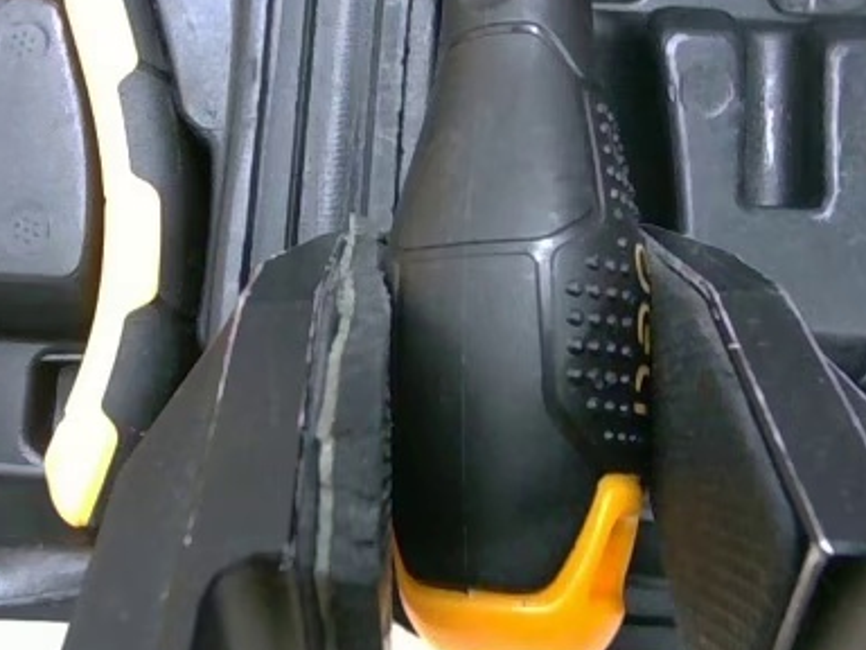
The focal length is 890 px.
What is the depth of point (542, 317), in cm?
8.0
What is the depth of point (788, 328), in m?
0.070
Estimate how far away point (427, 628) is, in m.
0.080
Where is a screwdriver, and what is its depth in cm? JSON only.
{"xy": [517, 256], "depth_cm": 8.2}
